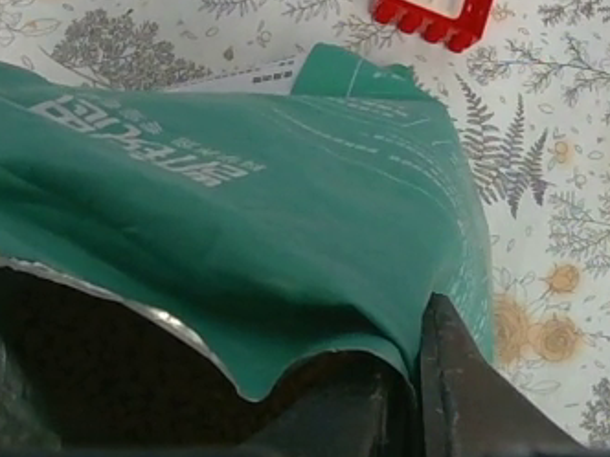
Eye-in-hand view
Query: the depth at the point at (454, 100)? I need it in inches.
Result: Roughly 19.0 in
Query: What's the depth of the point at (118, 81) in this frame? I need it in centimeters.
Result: Roughly 46.1 cm
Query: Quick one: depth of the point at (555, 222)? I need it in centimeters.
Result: Roughly 49.2 cm
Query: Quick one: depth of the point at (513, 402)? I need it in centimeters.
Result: Roughly 9.0 cm
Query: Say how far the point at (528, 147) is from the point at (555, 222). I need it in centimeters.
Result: Roughly 5.1 cm
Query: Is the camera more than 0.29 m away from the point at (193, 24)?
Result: Yep
